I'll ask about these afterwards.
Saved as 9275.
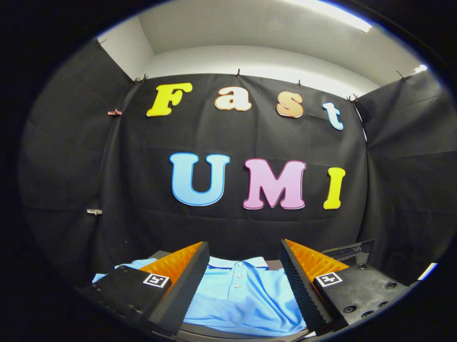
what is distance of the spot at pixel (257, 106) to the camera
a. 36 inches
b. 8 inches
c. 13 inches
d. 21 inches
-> a
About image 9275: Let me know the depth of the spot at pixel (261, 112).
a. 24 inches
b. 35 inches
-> b
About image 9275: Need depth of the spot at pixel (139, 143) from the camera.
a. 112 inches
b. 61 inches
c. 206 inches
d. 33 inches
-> d
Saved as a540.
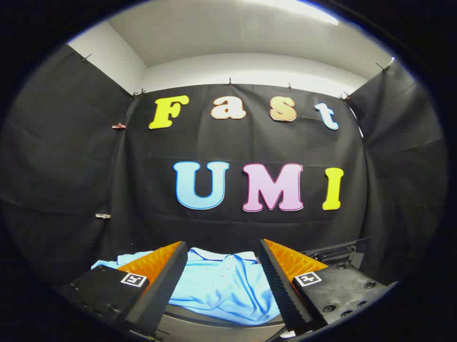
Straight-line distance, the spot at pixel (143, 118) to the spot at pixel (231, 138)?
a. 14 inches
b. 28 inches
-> b
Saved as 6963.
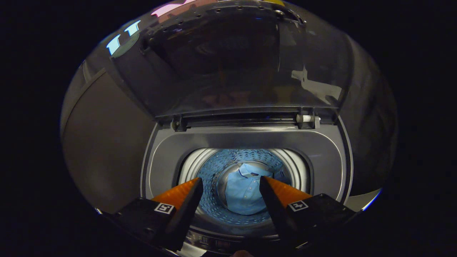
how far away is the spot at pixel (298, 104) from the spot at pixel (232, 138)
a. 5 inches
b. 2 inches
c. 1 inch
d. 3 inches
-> a
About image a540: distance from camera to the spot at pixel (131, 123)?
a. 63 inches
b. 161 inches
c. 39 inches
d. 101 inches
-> c
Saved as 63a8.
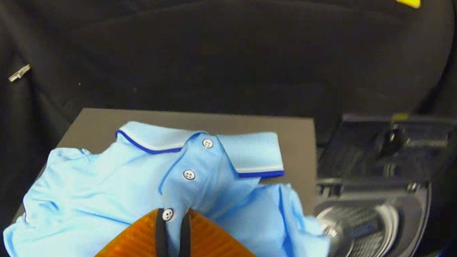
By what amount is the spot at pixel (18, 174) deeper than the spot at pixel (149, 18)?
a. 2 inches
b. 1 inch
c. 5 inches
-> c
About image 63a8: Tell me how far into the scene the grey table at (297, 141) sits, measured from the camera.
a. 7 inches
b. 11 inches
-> b
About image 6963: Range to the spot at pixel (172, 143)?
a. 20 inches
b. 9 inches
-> b
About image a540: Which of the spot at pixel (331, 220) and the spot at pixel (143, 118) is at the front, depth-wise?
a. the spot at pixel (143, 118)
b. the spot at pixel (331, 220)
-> b
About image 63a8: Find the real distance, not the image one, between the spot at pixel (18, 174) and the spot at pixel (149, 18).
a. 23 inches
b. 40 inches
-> b
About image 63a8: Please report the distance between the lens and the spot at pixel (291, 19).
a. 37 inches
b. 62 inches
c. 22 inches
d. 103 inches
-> c
